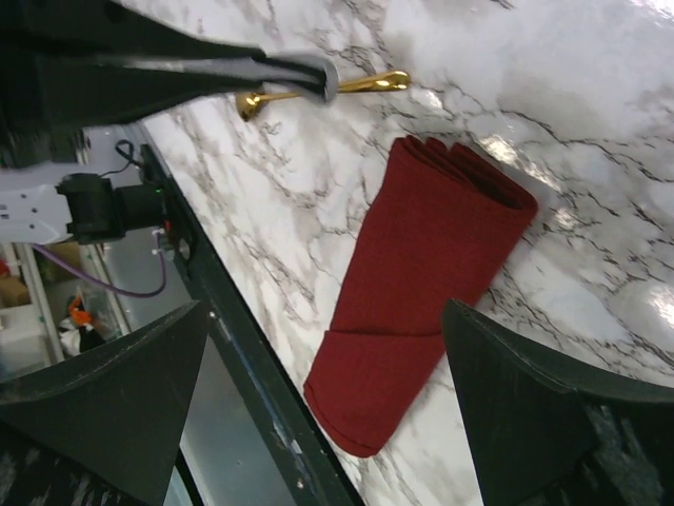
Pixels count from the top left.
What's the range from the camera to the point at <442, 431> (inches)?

~11.3 inches.

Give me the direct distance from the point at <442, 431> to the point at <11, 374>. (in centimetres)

~228.8 centimetres.

